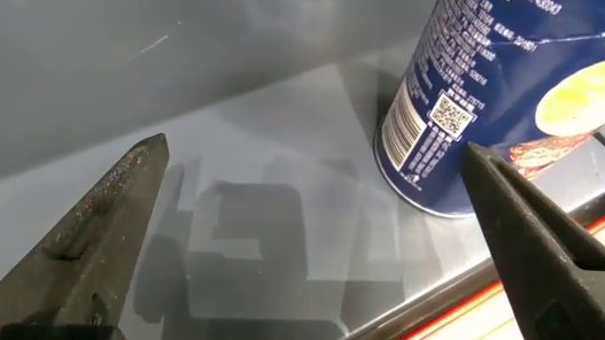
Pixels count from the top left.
**Camera-to-point at (x=552, y=238) range (millimetres)? Format: JSON**
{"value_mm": 88}

**In three-dimensional space, how far apart are the point at (x=68, y=146) and the point at (x=504, y=16) (millimetres)? Format: JSON**
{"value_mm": 177}

**Guess how far the point at (x=443, y=95) is from the lens. Measure in millimetres. Format: JSON**
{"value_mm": 130}

